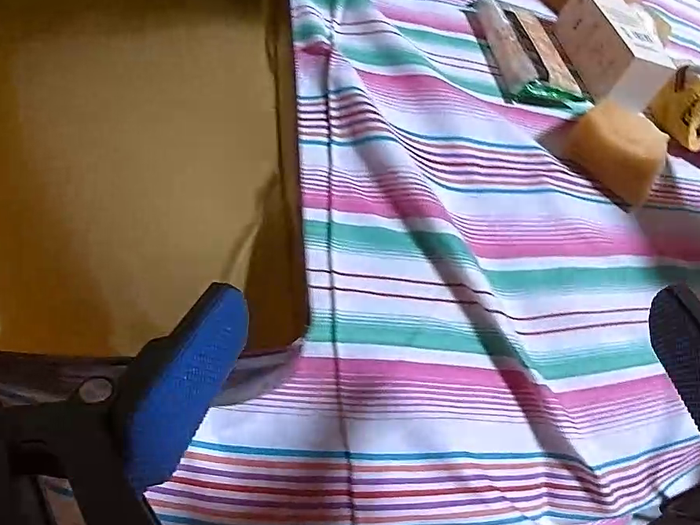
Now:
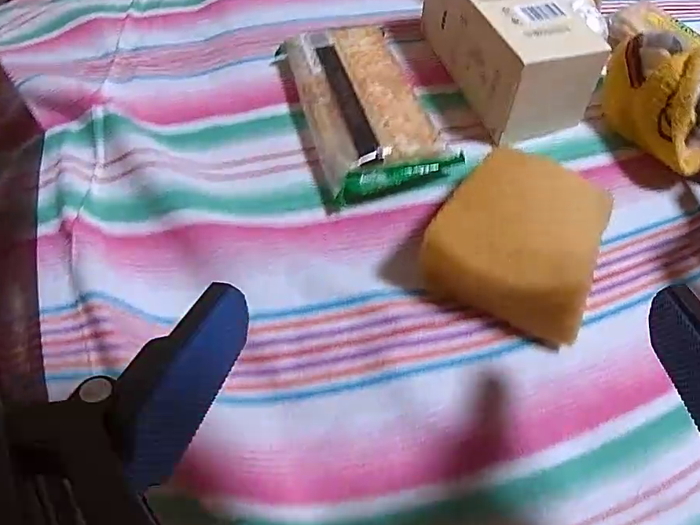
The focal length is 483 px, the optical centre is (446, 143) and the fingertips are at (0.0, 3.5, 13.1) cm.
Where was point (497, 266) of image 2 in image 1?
[622, 142]
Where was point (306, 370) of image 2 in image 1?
[491, 176]
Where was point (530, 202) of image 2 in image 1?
[633, 123]
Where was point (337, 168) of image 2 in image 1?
[518, 79]
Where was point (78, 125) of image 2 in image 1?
out of view
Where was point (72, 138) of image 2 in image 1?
out of view
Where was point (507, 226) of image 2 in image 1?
[622, 128]
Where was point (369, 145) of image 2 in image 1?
[543, 71]
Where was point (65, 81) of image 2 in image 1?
out of view
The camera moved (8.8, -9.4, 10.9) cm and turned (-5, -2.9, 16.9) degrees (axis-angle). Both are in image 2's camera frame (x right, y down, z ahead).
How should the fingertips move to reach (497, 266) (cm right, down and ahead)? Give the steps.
Match in image 1: (622, 142)
Lens distortion: small
Corrected for the turn = (622, 142) rotated by (5, 2.9, -16.9) degrees = (637, 44)
Shift in y = 44 - 266 = -222 px
Pixels from centre = 44 - 143 = -99 px
Depth = (focal length * move down - pixels from centre * move ahead) / shift = (483 * (-9.4) - (-99) * 10.9) / (-222) = (-4540.2 - (-1079.1)) / (-222) = -3461.1 / (-222) = 15.6 cm
Right of the camera = (x - centre x) * depth / focal length = (497 - 446) * 15.6 / 483 = 1.6 cm
Down from the camera = (y - centre y) * depth / focal length = (266 - 143) * 15.6 / 483 = 4.0 cm
Offset = (right, down, depth) - fingertips = (1.6, 4.0, 15.6) - (0.0, 3.5, 13.1) = (1.6, 0.5, 2.5) cm
Between the fingers? no
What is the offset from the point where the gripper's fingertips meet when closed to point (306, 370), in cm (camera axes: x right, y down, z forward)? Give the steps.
Match in image 1: (491, 176)
Lens distortion: too large to triangulate
Estimated depth ≈ 14.9 cm
Right of the camera ≈ -4.8 cm
Down from the camera ≈ 7.8 cm
Offset = (right, down, depth) - fingertips = (-4.8, 7.8, 14.9) - (0.0, 3.5, 13.1) = (-4.8, 4.3, 1.8) cm
Between the fingers? no
